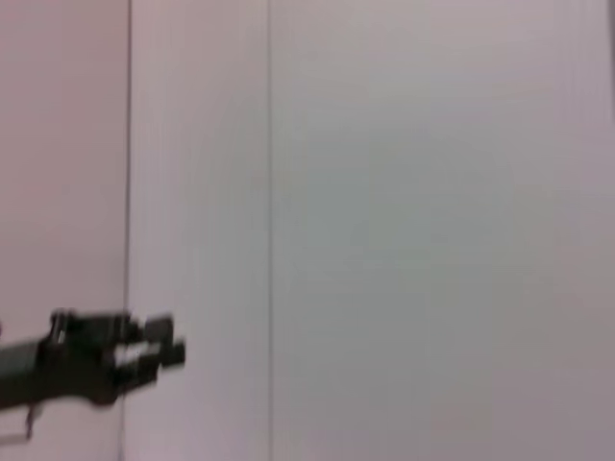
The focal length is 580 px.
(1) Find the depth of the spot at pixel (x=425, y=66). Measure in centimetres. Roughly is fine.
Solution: approx. 46 centimetres
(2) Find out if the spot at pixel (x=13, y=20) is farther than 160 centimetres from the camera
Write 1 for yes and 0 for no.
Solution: 0
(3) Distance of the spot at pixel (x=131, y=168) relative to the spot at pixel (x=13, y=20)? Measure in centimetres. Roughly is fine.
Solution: approx. 25 centimetres
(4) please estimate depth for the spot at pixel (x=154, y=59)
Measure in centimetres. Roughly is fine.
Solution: approx. 85 centimetres
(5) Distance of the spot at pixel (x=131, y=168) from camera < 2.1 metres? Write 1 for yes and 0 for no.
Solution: 1
